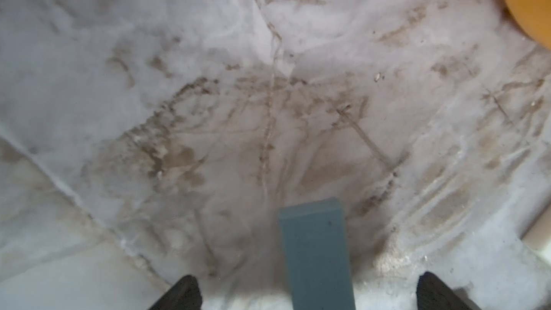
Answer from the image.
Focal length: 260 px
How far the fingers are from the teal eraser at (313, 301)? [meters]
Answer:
0.007 meters.
